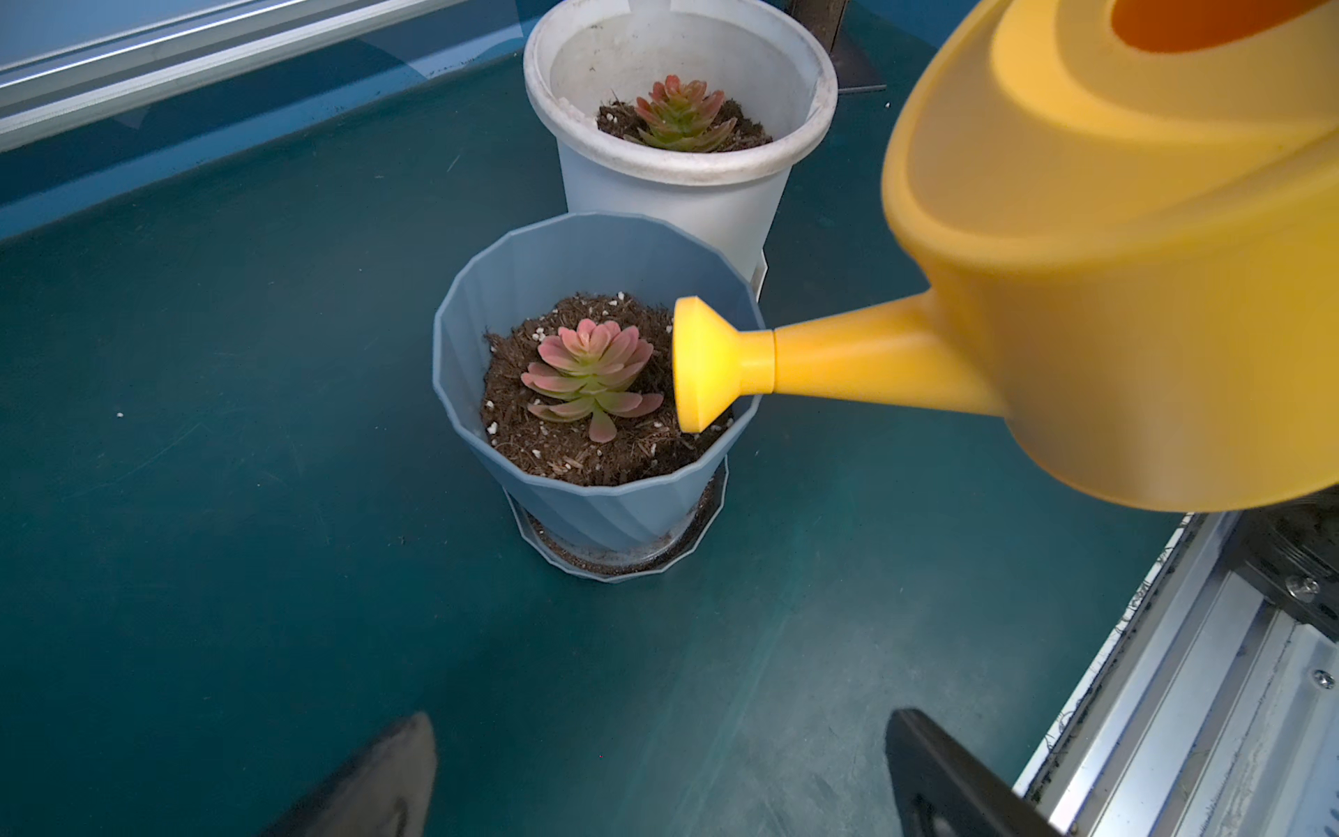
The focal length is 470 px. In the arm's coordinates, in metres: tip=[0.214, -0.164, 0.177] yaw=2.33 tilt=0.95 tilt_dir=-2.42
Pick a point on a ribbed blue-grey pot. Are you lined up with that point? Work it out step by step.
Ribbed blue-grey pot: at (463, 342)
Going straight down, the gripper lands at: (642, 711)
Error right in the image ~ -0.085 m
Error up in the image ~ 0.136 m
Image right, in the arm's axes = (cos(yaw), sin(yaw)) = (cos(2.33), sin(2.33)) = (-0.688, 0.725)
Image up, in the arm's axes = (-sin(yaw), cos(yaw)) = (-0.725, -0.688)
Move = error right * image right + error up * image up = -0.085 * (-0.688, 0.725) + 0.136 * (-0.725, -0.688) = (-0.040, -0.155) m
New position = tip + move = (0.214, -0.164) + (-0.040, -0.155) = (0.174, -0.319) m
Length of the move = sqrt((-0.040)**2 + (-0.155)**2) = 0.160 m
Lined up (within 0.02 m)? 0.160 >= 0.02, so no
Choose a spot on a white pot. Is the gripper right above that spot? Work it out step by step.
White pot: at (653, 203)
Going straight down, the gripper lands at: (642, 711)
Error right in the image ~ -0.001 m
Error up in the image ~ 0.208 m
Image right, in the arm's axes = (cos(yaw), sin(yaw)) = (cos(2.33), sin(2.33)) = (-0.688, 0.725)
Image up, in the arm's axes = (-sin(yaw), cos(yaw)) = (-0.725, -0.688)
Move = error right * image right + error up * image up = -0.001 * (-0.688, 0.725) + 0.208 * (-0.725, -0.688) = (-0.150, -0.144) m
New position = tip + move = (0.214, -0.164) + (-0.150, -0.144) = (0.064, -0.308) m
Length of the move = sqrt((-0.150)**2 + (-0.144)**2) = 0.208 m
Lined up (within 0.02 m)? 0.208 >= 0.02, so no
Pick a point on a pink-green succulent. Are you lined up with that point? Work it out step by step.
Pink-green succulent: at (591, 373)
Going straight down, the gripper lands at: (642, 711)
Error right in the image ~ -0.028 m
Error up in the image ~ 0.126 m
Image right, in the arm's axes = (cos(yaw), sin(yaw)) = (cos(2.33), sin(2.33)) = (-0.688, 0.725)
Image up, in the arm's axes = (-sin(yaw), cos(yaw)) = (-0.725, -0.688)
Move = error right * image right + error up * image up = -0.028 * (-0.688, 0.725) + 0.126 * (-0.725, -0.688) = (-0.072, -0.107) m
New position = tip + move = (0.214, -0.164) + (-0.072, -0.107) = (0.142, -0.271) m
Length of the move = sqrt((-0.072)**2 + (-0.107)**2) = 0.129 m
Lined up (within 0.02 m)? 0.129 >= 0.02, so no
